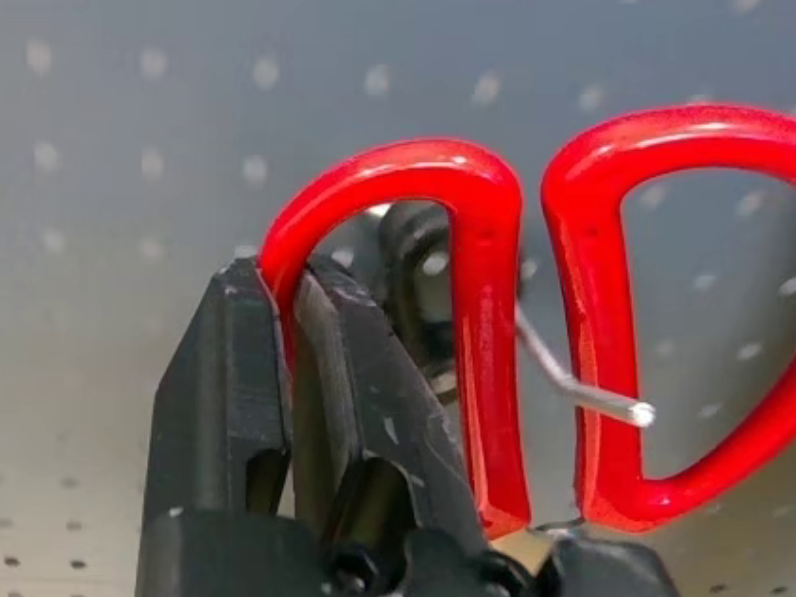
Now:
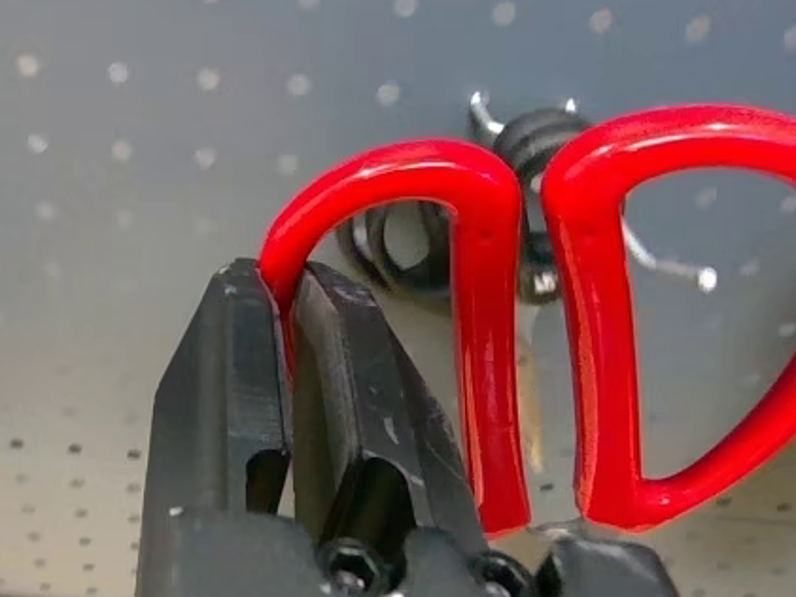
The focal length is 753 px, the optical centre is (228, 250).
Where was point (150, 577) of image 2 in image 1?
on the gripper
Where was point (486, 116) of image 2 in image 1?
hidden
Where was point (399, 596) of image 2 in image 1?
on the gripper
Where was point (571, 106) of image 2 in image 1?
hidden
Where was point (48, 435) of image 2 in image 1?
out of view
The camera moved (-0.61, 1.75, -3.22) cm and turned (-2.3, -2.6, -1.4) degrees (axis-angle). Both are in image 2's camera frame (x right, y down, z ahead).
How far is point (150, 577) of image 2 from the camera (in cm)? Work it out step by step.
In image 1: it moves with the camera, so can't triangulate
Depth ≈ 6.0 cm
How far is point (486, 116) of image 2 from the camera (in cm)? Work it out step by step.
In image 1: hidden, so can't triangulate
Depth ≈ 20.0 cm
